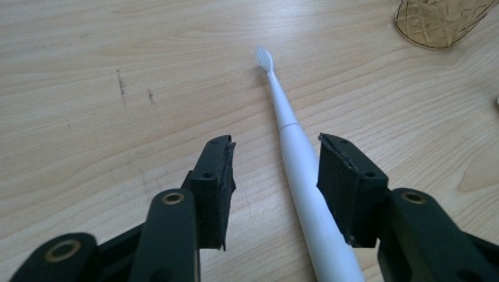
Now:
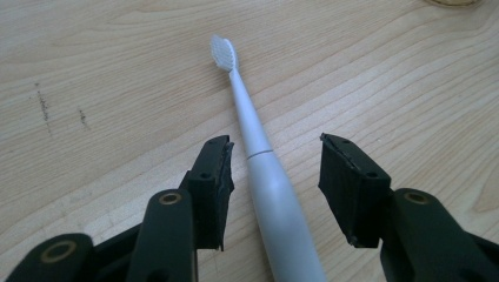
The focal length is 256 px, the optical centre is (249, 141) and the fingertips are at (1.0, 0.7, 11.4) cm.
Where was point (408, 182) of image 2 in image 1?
[404, 165]
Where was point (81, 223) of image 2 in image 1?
[142, 170]
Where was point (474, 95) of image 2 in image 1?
[453, 108]
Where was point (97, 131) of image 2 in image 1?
[160, 106]
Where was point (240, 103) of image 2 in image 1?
[276, 94]
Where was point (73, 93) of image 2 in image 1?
[144, 79]
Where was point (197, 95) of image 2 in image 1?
[239, 89]
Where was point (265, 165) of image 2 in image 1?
[295, 135]
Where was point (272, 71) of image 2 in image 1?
[297, 78]
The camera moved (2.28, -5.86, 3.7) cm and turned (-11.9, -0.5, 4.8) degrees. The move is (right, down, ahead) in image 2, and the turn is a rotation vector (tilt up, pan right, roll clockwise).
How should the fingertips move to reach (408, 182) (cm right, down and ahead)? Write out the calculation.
Match in image 1: (404, 165)
Lens distortion: small
With the camera's turn undone = (404, 165) rotated by (11.9, 0.5, -4.8) degrees = (407, 98)
Parallax in y = 98 − 182 = -84 px
Pixels from centre = 98 − 141 = -43 px
Depth = (focal length × move down − pixels from centre × move ahead) ÷ parallax = (256 × (-5.86) − (-43) × 3.7) ÷ (-84) = (-1500.16 − (-159.1)) ÷ (-84) = -1341.06 ÷ (-84) = 16.0 cm
Right of the camera = (x − centre x) × depth ÷ focal length = (408 − 249) × 16.0 ÷ 256 = 9.9 cm
Down from the camera = (y − centre y) × depth ÷ focal length = (182 − 141) × 16.0 ÷ 256 = 2.6 cm
From the fingertips = (right, down, depth) − fingertips = (9.9, 2.6, 16.0) − (1.0, 0.7, 11.4) = (8.9, 1.9, 4.6) cm
Would the fingertips close on that exact spot? no
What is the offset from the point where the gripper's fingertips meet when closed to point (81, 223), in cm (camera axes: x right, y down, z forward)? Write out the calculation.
Match in image 1: (142, 170)
Lens distortion: small
With the camera's turn undone = (142, 170) rotated by (11.9, 0.5, -4.8) degrees = (146, 125)
Parallax in y = 125 − 223 = -98 px
Pixels from centre = 125 − 141 = -16 px
Depth = (focal length × move down − pixels from centre × move ahead) ÷ parallax = (256 × (-5.86) − (-16) × 3.7) ÷ (-98) = (-1500.16 − (-59.2)) ÷ (-98) = -1440.96 ÷ (-98) = 14.7 cm
Right of the camera = (x − centre x) × depth ÷ focal length = (81 − 249) × 14.7 ÷ 256 = -9.6 cm
Down from the camera = (y − centre y) × depth ÷ focal length = (223 − 141) × 14.7 ÷ 256 = 4.7 cm
From the fingertips = (right, down, depth) − fingertips = (-9.6, 4.7, 14.7) − (1.0, 0.7, 11.4) = (-10.6, 4.0, 3.3) cm
Would the fingertips close on that exact spot? no
